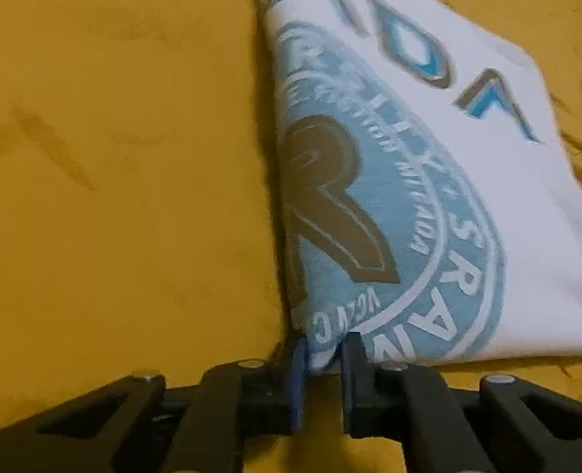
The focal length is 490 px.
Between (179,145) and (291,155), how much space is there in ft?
0.142

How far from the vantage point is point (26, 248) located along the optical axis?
130mm

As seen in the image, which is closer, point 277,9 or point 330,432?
point 330,432

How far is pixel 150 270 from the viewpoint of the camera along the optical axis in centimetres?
14.9

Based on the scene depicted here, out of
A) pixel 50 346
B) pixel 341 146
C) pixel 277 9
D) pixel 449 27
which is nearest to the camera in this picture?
pixel 50 346

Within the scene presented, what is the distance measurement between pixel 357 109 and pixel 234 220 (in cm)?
7.3

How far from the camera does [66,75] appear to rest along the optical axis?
0.169 m

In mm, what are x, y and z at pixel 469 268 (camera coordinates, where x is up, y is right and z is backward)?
(-13, 72, -188)

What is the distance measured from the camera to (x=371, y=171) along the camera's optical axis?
0.184m

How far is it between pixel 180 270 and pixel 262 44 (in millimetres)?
143

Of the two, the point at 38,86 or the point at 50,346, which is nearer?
the point at 50,346

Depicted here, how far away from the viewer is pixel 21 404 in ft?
0.352

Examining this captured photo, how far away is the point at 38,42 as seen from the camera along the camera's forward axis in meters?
0.168

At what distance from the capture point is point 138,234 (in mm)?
154

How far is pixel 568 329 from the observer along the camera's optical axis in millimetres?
218

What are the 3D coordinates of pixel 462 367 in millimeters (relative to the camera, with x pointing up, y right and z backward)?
(-56, 72, -192)

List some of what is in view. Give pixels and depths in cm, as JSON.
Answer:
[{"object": "mustard-yellow bedspread", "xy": [23, 93], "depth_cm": 15.3}, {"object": "white printed t-shirt", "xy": [415, 114], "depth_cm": 23.8}]

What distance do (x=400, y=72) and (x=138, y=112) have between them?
15.8cm
